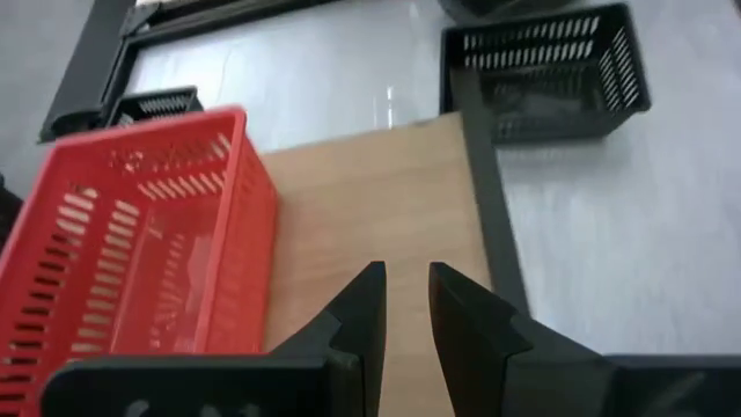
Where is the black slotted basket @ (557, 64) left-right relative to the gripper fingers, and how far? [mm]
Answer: About 169 mm to the right.
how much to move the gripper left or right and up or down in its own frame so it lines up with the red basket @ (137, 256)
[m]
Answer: It's 0.152 m to the left and 0.045 m down.
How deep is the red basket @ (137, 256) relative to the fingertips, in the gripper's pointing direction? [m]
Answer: That'd be 0.103 m.
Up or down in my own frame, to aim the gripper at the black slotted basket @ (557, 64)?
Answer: Shift up.
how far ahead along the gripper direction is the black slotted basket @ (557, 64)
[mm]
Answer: 298 mm or so.
